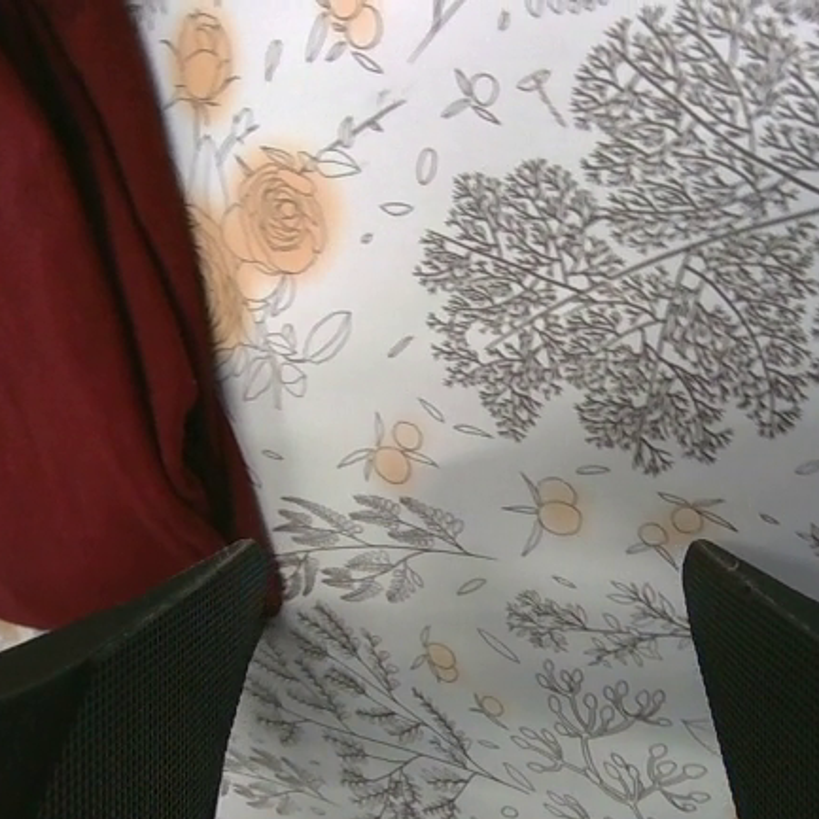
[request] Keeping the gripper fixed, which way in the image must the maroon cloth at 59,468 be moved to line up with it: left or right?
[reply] right
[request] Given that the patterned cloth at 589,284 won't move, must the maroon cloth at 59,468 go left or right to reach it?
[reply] right
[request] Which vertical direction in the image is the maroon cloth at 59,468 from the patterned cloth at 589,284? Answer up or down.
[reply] down
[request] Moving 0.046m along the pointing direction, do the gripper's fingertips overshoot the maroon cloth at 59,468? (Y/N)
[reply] N
